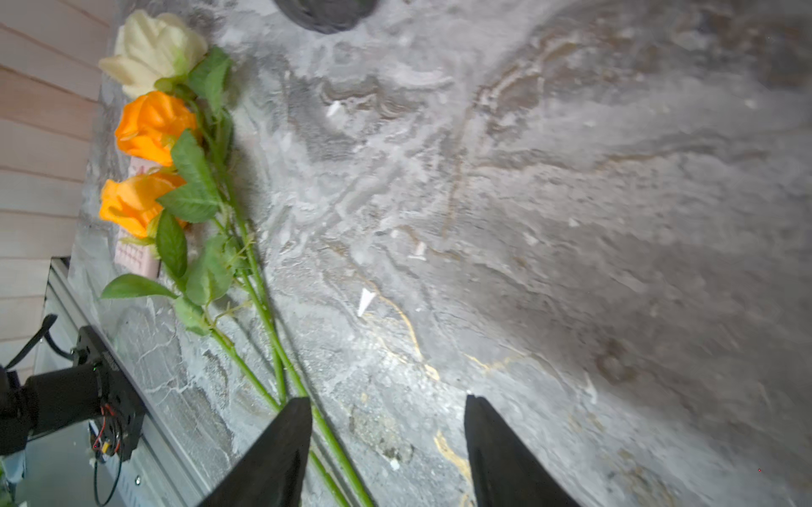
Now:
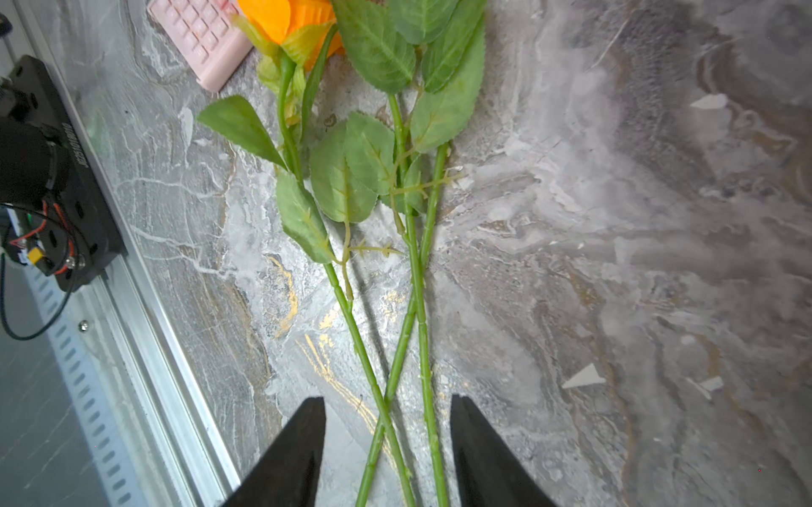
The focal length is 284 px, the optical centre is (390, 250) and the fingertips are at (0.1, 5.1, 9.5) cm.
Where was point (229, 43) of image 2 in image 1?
[146, 251]
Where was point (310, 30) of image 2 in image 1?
[154, 220]
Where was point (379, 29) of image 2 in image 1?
[189, 194]
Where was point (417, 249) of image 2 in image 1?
[254, 290]
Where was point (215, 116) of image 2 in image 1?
[111, 292]
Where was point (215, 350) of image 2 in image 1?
[202, 442]
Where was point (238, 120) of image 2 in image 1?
[125, 286]
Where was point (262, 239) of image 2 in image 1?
[199, 346]
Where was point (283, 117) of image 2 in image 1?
[170, 268]
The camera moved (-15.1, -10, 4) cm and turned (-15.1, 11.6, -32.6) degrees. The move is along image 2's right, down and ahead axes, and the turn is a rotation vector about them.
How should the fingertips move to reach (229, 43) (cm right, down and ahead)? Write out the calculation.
Same point in image 1: (146, 251)
Lens distortion: small
With the camera's turn undone = (146, 251) rotated by (15.1, -11.6, 32.6) degrees = (66, -36)
Parallax in x = 66 - 229 = -163 px
Pixels from centre = 66 - 390 = -324 px
Depth = (focal length × move right - pixels from centre × move ahead) / parallax = (284 × (-15.1) - (-324) × 4) / (-163) = (-4288.4 - (-1296)) / (-163) = -2992.4 / (-163) = 18.4 cm
Right of the camera ≈ -10.4 cm
Down from the camera ≈ -12.6 cm
From the fingertips = (right, down, depth) - fingertips = (-10.4, -12.6, 18.4) - (0.1, 5.1, 9.5) = (-10.5, -17.7, 8.9) cm
If I closed now, would that point be between the fingertips? no
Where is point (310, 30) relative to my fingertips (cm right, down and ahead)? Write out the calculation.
Same point in image 1: (154, 220)
Lens distortion: small
With the camera's turn undone = (154, 220) rotated by (15.1, -11.6, 32.6) degrees = (93, -71)
Parallax in x = 93 - 310 = -217 px
Pixels from centre = 93 - 390 = -297 px
Depth = (focal length × move right - pixels from centre × move ahead) / parallax = (284 × (-15.1) - (-297) × 4) / (-217) = (-4288.4 - (-1188)) / (-217) = -3100.4 / (-217) = 14.3 cm
Right of the camera ≈ -4.0 cm
Down from the camera ≈ -10.3 cm
From the fingertips = (right, down, depth) - fingertips = (-4.0, -10.3, 14.3) - (0.1, 5.1, 9.5) = (-4.1, -15.4, 4.8) cm
If I closed now, would that point be between the fingertips? no
